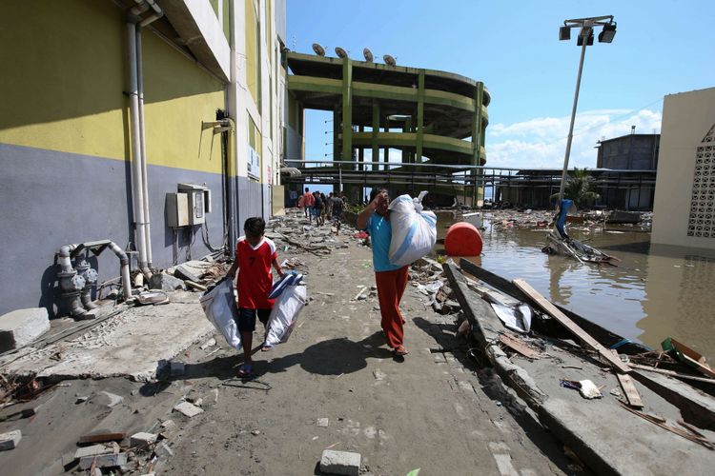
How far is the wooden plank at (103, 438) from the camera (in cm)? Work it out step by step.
Edges: (78, 439), (124, 435)
Real size ≈ 30.1 cm
Size in the image = √((124 − 78)² + (439 − 435)²) = 46 px
Focal length ≈ 380 px
Distance = focal length × real size ÷ size in the image = 380 × 30.1 ÷ 46 = 248.7 cm
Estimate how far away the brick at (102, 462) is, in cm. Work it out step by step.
Edges: (79, 462), (126, 459)
Real size ≈ 28.7 cm
Size in the image = √((126 − 79)² + (462 − 459)²) = 47 px
Distance = focal length × real size ÷ size in the image = 380 × 28.7 ÷ 47 = 232.0 cm
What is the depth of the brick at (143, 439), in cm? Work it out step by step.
Edges: (129, 439), (158, 437)
Real size ≈ 18.9 cm
Size in the image = √((158 − 129)² + (439 − 437)²) = 29 px
Distance = focal length × real size ÷ size in the image = 380 × 18.9 ÷ 29 = 247.7 cm
